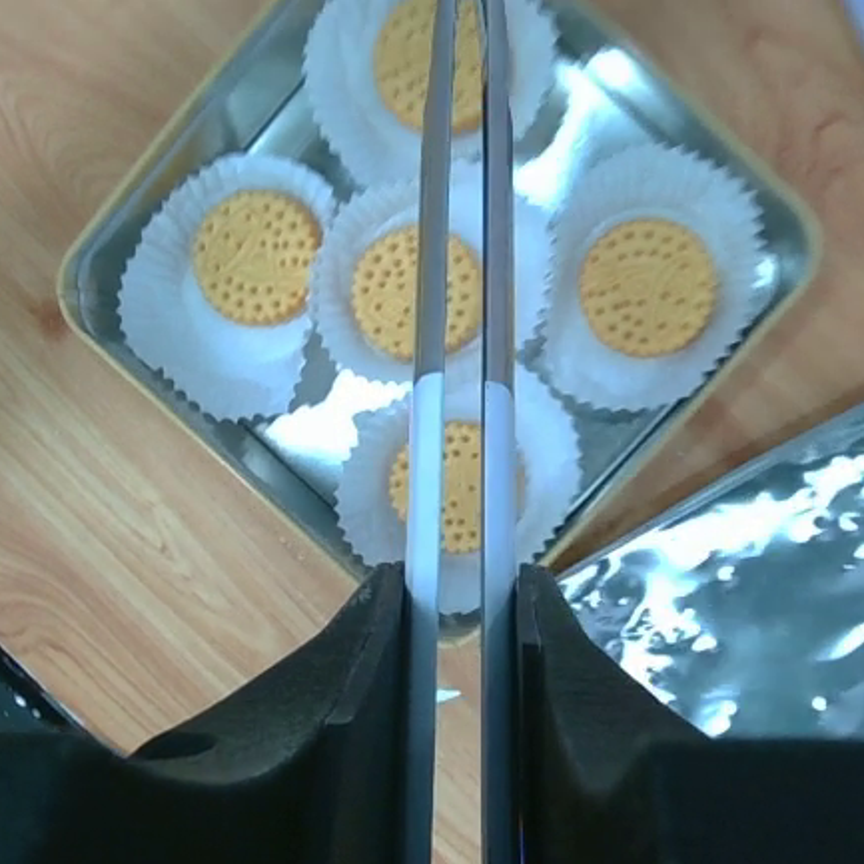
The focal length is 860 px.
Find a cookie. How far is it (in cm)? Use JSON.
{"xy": [647, 268], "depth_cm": 29.9}
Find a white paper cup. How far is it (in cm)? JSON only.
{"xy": [653, 182], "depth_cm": 28.6}
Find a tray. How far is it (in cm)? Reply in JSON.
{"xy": [847, 597], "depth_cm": 32.0}
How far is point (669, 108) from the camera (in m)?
0.28
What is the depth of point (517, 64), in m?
0.29
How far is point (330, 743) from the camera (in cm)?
7.2
